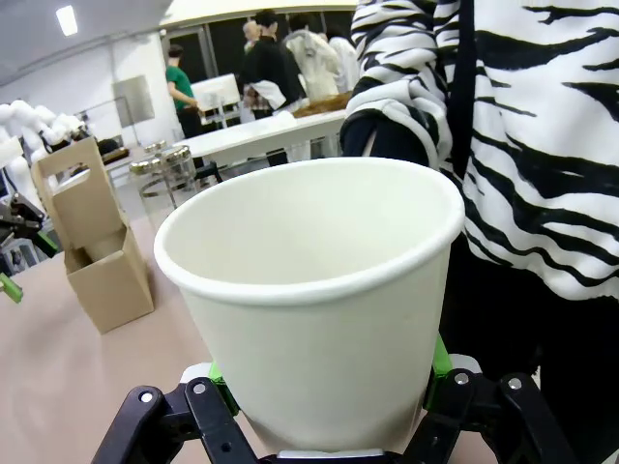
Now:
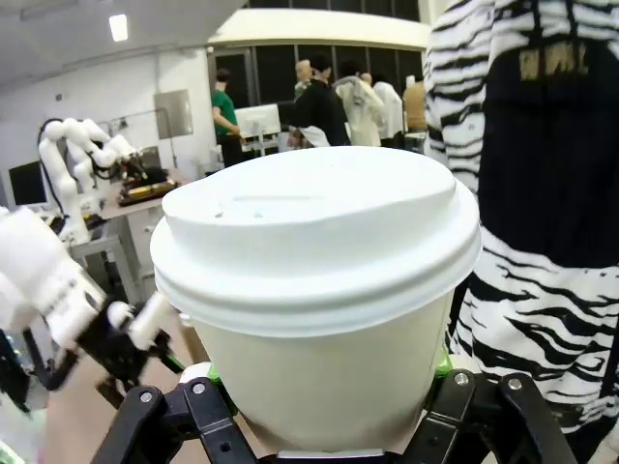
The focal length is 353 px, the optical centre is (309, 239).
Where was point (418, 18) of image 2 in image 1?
out of view
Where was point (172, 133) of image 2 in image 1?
[134, 120]
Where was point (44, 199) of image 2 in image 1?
[6, 192]
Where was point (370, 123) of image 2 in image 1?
[325, 73]
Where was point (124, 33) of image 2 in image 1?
[73, 26]
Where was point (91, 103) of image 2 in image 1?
[51, 102]
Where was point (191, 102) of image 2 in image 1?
[149, 87]
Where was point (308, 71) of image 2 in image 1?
[255, 30]
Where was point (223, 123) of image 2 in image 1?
[179, 96]
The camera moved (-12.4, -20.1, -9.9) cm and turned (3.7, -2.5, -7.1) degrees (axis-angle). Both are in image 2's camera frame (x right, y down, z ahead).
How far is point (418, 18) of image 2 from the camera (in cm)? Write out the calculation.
In image 1: out of view, so can't triangulate
Estimated depth ≈ 691.0 cm
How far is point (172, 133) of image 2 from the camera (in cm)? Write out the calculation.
In image 1: (134, 120)
Lens distortion: too large to triangulate
Estimated depth ≈ 580.2 cm
